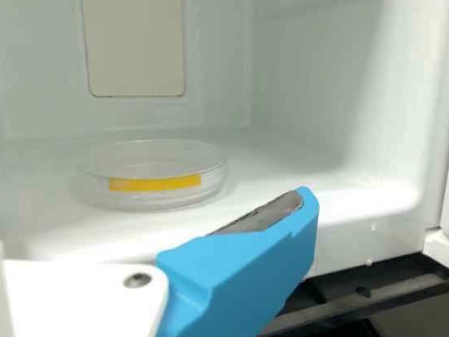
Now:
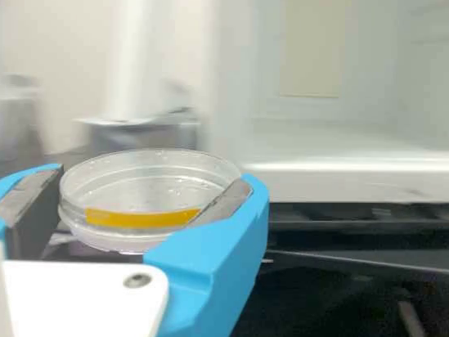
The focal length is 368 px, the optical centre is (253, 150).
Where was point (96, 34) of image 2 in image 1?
out of view
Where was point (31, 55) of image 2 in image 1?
out of view
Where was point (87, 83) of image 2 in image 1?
out of view
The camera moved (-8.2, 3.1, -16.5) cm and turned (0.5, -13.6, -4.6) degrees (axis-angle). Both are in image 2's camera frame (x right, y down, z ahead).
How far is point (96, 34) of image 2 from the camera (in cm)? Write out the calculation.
In image 1: out of view, so can't triangulate
Estimated depth ≈ 58.6 cm
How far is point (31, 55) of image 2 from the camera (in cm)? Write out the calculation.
In image 1: out of view, so can't triangulate
Estimated depth ≈ 59.9 cm
